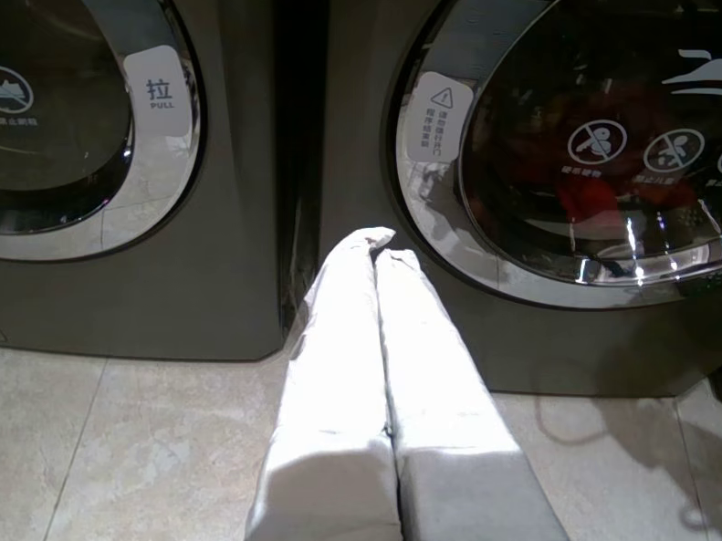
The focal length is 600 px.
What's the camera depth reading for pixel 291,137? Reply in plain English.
The distance between the lens and pixel 291,137 is 70.2 cm.
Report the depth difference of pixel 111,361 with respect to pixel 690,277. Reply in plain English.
Pixel 111,361 is more remote from the camera than pixel 690,277 by 27.6 cm.
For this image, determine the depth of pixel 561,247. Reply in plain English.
The depth of pixel 561,247 is 75.1 cm.
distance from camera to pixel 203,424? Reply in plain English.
Looking through the camera, pixel 203,424 is about 99.8 cm away.
